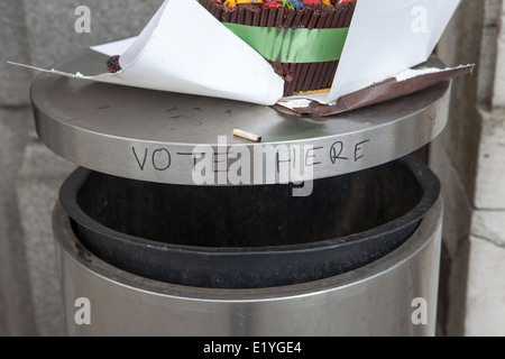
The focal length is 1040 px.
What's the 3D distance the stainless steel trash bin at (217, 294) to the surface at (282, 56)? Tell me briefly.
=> That's roughly 0.31 m.
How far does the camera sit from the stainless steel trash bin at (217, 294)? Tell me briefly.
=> Its depth is about 1.26 m.
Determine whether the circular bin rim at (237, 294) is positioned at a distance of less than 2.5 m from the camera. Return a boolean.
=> True
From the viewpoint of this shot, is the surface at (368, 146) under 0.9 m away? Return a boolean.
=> False
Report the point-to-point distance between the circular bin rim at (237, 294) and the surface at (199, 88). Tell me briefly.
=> Roughly 0.26 m in a straight line.
